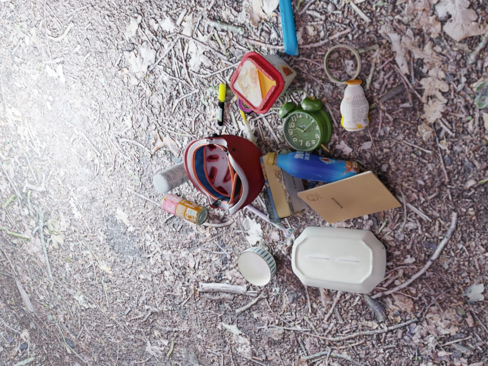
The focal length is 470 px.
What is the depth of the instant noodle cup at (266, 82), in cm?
108.2
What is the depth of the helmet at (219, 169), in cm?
123.1
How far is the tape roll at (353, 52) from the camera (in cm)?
103.6
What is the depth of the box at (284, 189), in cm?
117.5
